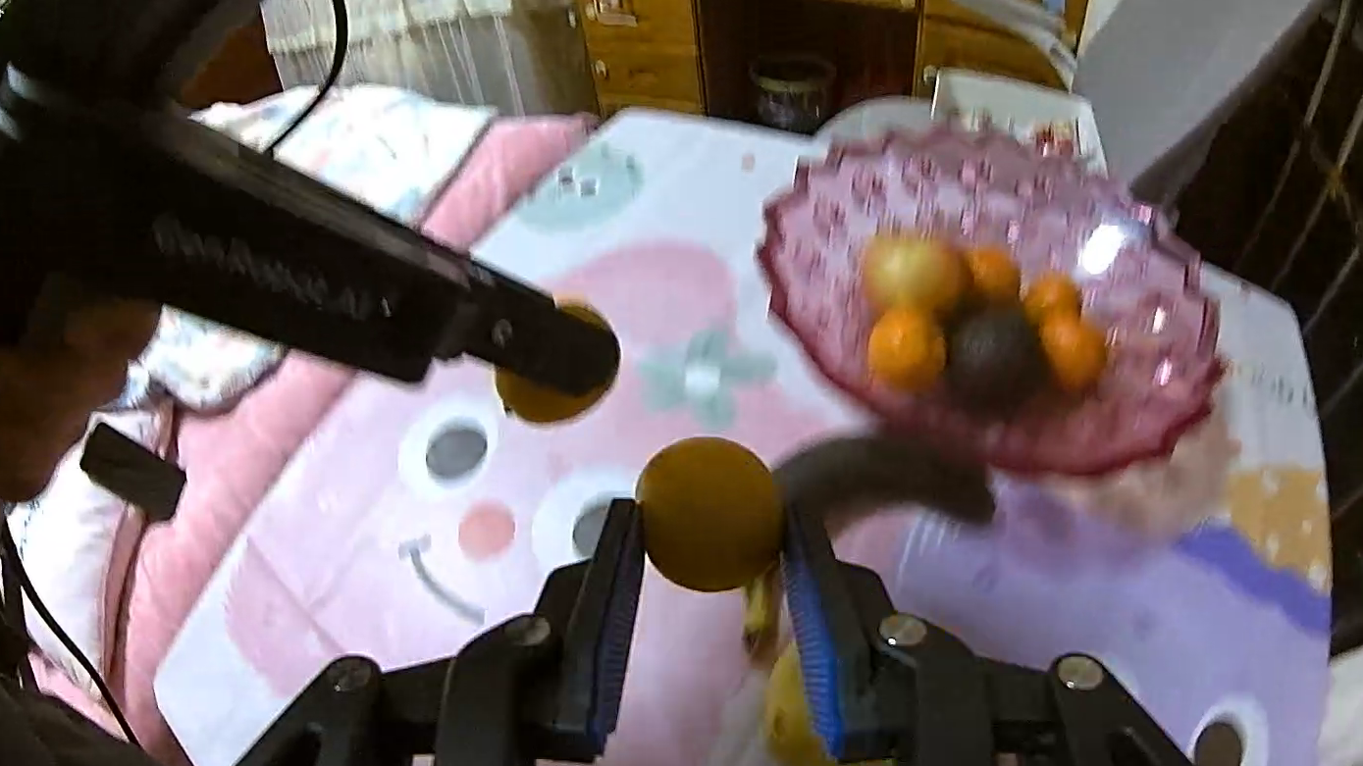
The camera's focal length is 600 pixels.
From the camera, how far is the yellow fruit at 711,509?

Roughly 11.7 cm.

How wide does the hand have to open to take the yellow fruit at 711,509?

Roughly 2.8 cm.

